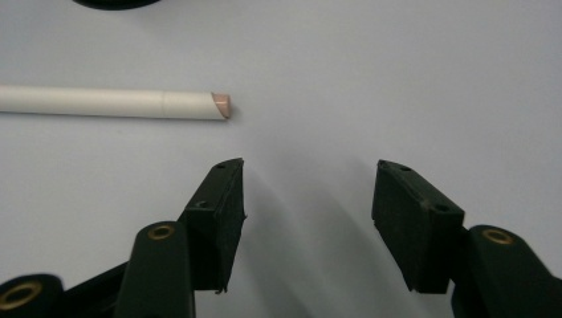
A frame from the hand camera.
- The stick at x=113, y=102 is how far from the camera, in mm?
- It's roughly 129 mm from the lens.
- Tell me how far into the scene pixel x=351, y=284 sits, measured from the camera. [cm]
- Its depth is about 10.8 cm.
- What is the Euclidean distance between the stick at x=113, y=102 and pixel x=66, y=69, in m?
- I'd say 0.046 m.
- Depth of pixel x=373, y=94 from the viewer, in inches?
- It's roughly 5.8 in from the lens.
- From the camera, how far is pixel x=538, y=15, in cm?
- About 17.6 cm from the camera.
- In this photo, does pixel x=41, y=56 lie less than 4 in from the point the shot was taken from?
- No
